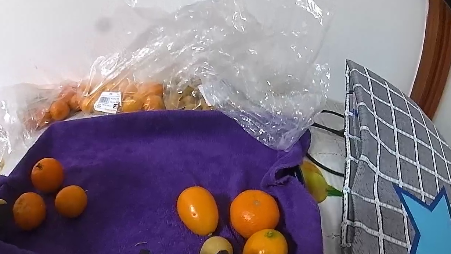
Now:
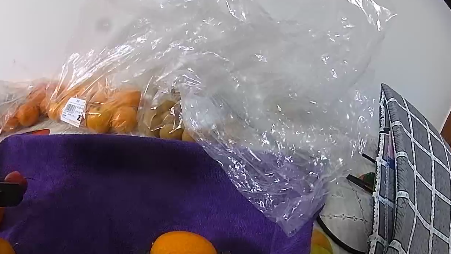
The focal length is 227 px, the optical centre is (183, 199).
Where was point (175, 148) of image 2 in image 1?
[201, 115]
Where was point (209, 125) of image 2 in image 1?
[224, 98]
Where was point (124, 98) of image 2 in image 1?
[150, 89]
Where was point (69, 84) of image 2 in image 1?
[99, 81]
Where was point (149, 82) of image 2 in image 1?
[171, 75]
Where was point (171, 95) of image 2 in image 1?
[191, 83]
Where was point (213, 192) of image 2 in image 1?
[232, 141]
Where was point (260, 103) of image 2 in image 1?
[255, 82]
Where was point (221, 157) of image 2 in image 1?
[236, 116]
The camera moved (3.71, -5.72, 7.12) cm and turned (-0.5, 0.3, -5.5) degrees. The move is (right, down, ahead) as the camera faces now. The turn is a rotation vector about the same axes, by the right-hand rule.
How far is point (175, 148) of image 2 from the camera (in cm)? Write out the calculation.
In image 1: (201, 115)
Lens distortion: too large to triangulate
Estimated depth: about 18.2 cm
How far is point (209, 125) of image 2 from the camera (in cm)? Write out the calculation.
In image 1: (224, 98)
Lens distortion: too large to triangulate
Estimated depth: about 17.9 cm
